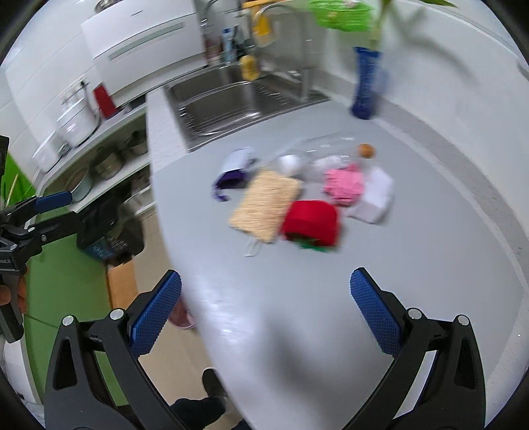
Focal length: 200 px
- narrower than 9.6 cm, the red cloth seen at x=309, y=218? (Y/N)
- Y.
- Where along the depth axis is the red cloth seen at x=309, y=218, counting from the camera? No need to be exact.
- 23 cm.
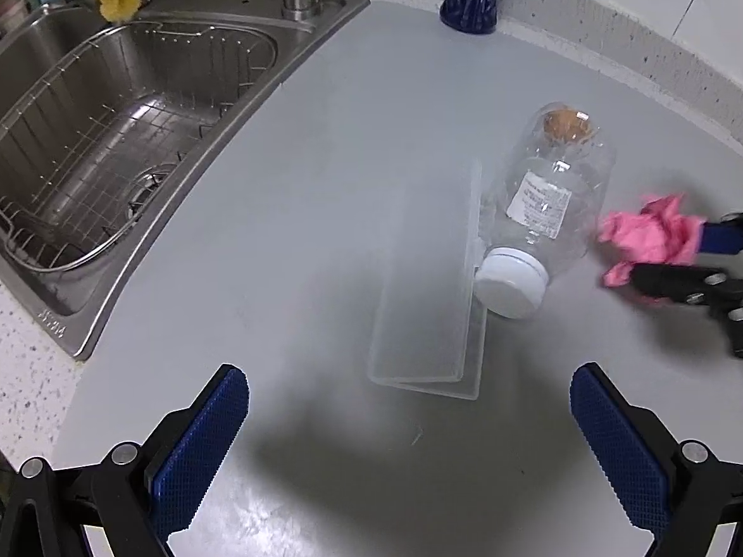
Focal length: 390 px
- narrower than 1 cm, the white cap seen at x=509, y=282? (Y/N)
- N.
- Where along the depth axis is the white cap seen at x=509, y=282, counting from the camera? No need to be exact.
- 16 cm.
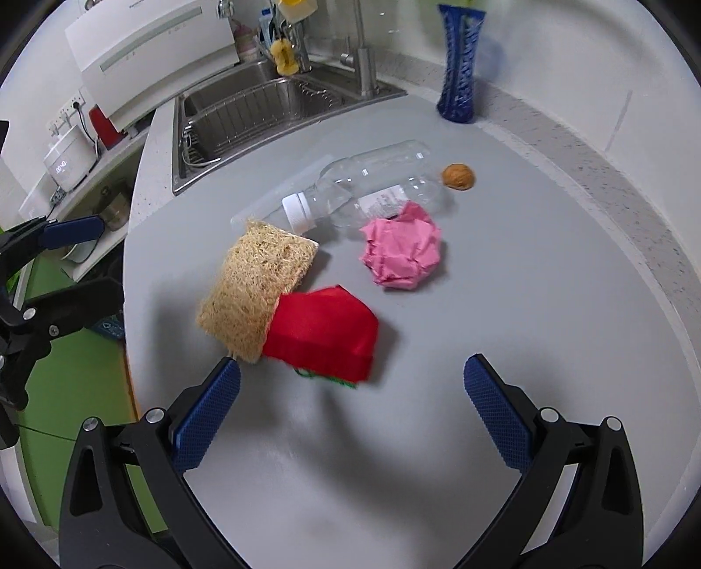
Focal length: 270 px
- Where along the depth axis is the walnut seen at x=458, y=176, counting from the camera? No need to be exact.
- 23 cm.
